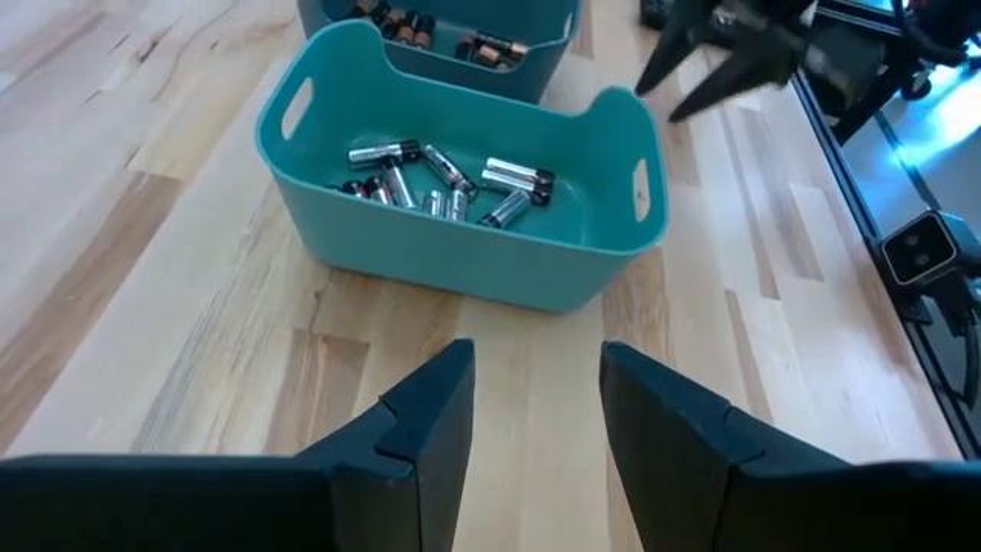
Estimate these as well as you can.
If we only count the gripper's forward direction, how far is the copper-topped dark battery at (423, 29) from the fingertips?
14.8 inches
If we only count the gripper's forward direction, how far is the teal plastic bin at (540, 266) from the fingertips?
5.5 inches
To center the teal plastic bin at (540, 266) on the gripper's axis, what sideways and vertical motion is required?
Right 0.5 inches, then down 0.8 inches
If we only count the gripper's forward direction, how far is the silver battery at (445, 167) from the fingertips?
9.5 inches
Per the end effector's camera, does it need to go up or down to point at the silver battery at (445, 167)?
Up
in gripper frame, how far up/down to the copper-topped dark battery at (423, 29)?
Up 4.5 inches
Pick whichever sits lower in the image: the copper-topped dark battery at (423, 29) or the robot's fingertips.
The robot's fingertips
